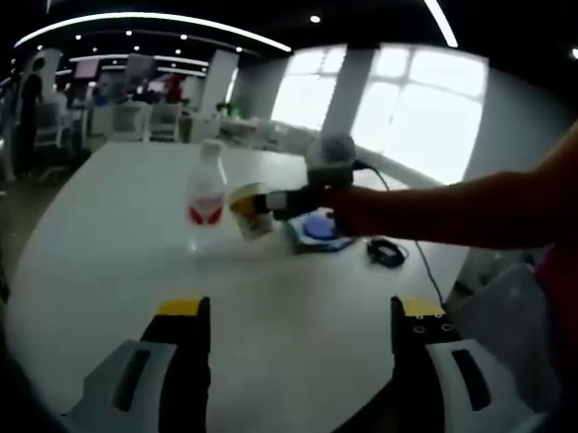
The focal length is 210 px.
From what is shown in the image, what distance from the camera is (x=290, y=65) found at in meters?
3.824

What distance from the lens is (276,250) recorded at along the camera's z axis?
15.18 inches

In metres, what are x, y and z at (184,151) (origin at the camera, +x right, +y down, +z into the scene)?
(-0.478, -0.294, 0.846)

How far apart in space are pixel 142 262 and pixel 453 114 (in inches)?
110.97

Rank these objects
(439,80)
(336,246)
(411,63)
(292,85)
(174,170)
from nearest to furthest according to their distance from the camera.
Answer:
1. (336,246)
2. (174,170)
3. (439,80)
4. (411,63)
5. (292,85)

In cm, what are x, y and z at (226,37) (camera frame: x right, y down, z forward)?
(-158.6, -429.6, 353.3)

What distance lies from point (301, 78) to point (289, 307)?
4.430 m

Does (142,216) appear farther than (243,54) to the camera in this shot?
No

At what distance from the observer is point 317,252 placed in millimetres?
416

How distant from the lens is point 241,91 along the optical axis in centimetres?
524.6

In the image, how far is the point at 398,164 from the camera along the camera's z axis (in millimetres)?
2343

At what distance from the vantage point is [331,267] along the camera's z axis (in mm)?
381

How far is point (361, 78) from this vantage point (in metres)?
2.579

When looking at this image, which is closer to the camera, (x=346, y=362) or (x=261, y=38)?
(x=346, y=362)

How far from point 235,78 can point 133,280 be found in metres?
6.985

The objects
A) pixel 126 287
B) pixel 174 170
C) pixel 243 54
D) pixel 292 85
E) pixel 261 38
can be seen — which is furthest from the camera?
pixel 243 54

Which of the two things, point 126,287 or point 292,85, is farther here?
point 292,85

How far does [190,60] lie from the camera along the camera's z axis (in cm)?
418.7

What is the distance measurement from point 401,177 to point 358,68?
189.1 centimetres

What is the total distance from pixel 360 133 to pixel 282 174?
7.895 ft

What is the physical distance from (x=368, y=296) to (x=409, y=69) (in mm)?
3041

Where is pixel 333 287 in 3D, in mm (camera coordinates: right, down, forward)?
(73, 118, 329)

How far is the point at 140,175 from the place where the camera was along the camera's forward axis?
500 mm
